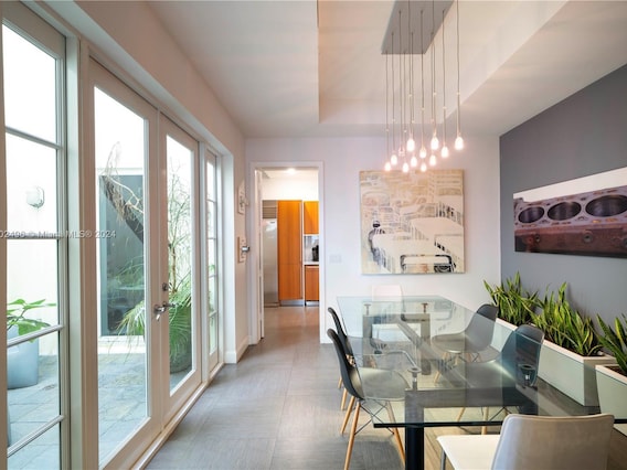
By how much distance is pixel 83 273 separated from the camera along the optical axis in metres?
1.53

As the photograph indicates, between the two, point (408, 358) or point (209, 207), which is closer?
point (408, 358)

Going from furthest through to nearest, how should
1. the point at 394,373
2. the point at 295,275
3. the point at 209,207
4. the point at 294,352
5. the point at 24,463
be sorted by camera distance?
1. the point at 295,275
2. the point at 294,352
3. the point at 209,207
4. the point at 394,373
5. the point at 24,463

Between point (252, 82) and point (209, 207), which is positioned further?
point (209, 207)

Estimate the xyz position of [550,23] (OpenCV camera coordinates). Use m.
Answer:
(1.44, -1.28, 2.02)

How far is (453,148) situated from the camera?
4.40 metres

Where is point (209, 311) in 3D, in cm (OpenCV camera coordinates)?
(-102, 75, 342)

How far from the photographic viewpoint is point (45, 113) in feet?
4.68

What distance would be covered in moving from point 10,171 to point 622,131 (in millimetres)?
3643

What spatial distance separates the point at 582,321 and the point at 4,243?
369 cm

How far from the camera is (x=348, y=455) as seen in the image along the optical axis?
1.92 meters

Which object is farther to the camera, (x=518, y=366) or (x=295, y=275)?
(x=295, y=275)

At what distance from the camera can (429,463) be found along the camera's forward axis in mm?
2016

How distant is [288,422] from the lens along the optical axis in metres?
2.55

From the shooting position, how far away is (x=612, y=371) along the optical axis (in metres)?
2.12

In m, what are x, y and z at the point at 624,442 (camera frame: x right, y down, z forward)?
(2.07, 1.39, 2.20)

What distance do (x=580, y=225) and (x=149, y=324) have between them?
11.5 feet

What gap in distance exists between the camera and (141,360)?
217 centimetres

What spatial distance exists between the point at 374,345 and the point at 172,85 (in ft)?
7.02

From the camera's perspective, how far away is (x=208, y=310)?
3.31m

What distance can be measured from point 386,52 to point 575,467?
9.50ft

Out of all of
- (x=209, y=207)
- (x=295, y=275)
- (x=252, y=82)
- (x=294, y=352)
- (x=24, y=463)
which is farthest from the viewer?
(x=295, y=275)

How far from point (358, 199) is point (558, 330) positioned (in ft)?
8.27
